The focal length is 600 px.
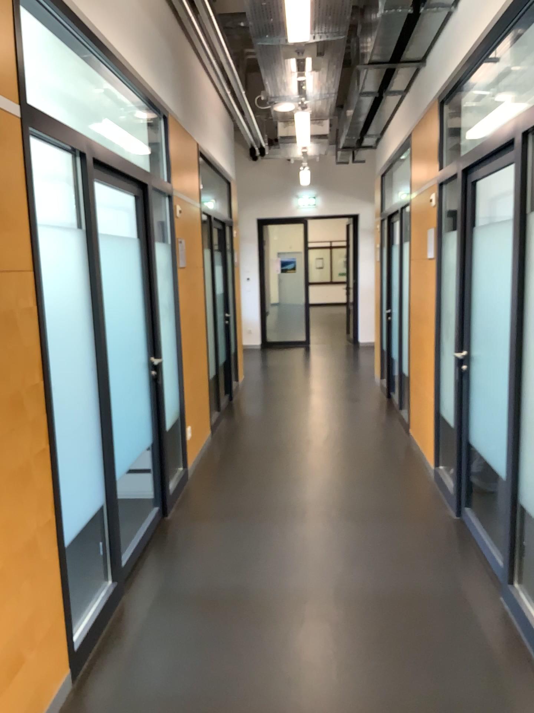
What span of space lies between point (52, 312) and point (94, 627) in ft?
4.41

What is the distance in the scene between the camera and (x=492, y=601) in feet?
8.98

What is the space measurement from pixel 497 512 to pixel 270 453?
209 cm

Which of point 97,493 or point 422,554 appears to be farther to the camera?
point 422,554

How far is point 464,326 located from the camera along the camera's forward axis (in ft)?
12.2

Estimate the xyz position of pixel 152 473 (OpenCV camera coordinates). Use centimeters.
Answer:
(-71, 78, 373)

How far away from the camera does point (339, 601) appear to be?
2.76 m

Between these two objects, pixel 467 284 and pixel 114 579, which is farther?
pixel 467 284

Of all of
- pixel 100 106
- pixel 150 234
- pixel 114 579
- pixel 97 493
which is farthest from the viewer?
pixel 100 106

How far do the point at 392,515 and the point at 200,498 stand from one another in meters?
1.29

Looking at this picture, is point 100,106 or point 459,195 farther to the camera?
point 100,106

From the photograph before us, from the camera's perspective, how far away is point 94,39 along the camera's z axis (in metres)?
2.74

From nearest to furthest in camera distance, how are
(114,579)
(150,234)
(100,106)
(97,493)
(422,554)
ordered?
1. (97,493)
2. (114,579)
3. (422,554)
4. (150,234)
5. (100,106)

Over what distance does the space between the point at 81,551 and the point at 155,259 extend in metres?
1.78

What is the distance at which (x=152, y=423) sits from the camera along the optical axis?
12.2 feet

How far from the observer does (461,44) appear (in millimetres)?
3240

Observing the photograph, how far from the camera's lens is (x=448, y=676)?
88.5 inches

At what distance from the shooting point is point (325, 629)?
2557mm

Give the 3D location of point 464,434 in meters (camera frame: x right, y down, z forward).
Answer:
(1.24, 0.54, 3.73)

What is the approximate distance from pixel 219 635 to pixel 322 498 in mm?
1563

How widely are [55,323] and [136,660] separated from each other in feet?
4.55

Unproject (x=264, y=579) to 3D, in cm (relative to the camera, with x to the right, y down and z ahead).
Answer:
(-1, 115, 298)

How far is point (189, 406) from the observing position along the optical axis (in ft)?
16.0
